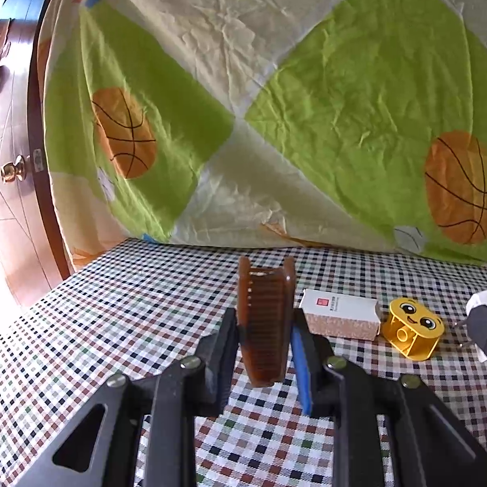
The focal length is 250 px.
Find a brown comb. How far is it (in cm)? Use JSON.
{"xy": [267, 320], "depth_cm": 10.4}
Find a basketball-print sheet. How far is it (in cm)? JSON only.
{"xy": [311, 119], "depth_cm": 26.6}
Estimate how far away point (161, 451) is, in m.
0.04
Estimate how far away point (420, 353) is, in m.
0.18
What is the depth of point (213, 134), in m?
0.32
